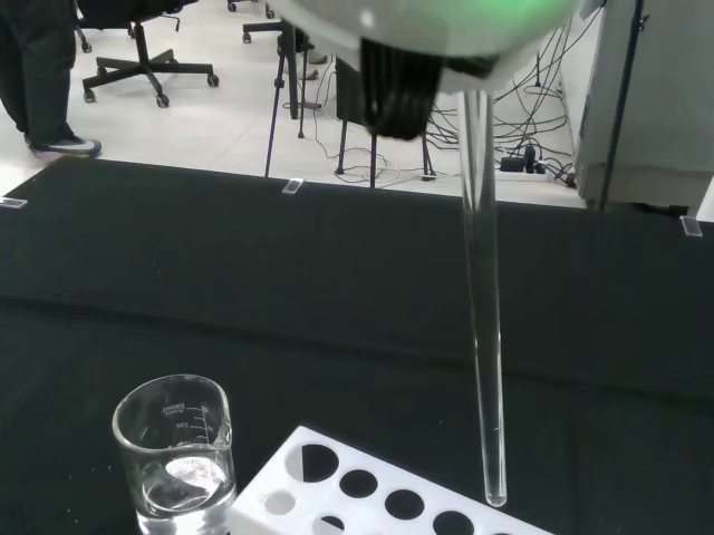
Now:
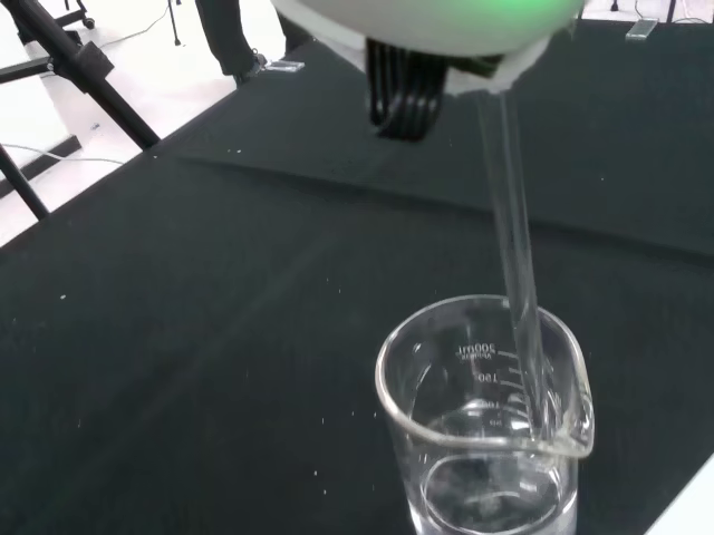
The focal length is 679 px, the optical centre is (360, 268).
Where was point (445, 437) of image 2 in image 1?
[157, 450]
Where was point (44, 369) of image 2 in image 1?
out of view
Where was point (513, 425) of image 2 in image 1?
hidden
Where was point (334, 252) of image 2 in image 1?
[68, 358]
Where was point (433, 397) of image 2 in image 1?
[148, 440]
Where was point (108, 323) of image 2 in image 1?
out of view
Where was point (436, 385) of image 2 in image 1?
[150, 432]
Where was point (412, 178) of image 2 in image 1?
[128, 299]
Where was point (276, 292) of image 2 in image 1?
[22, 393]
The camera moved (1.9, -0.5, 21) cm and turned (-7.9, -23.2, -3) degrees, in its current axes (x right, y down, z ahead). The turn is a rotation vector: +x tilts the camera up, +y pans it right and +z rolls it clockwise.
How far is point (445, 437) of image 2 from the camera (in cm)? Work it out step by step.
In image 1: (157, 450)
Lens distortion: small
Corrected for the turn = (157, 450) rotated by (7.9, 23.2, 3) degrees = (434, 344)
Disparity in y = 344 − 437 = -93 px
Pixels from centre = 344 − 268 = 76 px
Depth = (focal length × move down − pixels from centre × move ahead) / disparity = (679 × (-0.5) − 76 × 21) / (-93) = (-339.5 − 1596) / (-93) = -1935.5 / (-93) = 20.8 cm
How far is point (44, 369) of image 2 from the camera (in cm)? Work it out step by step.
In image 1: out of view, so can't triangulate
Depth by eye ≈ 41.1 cm
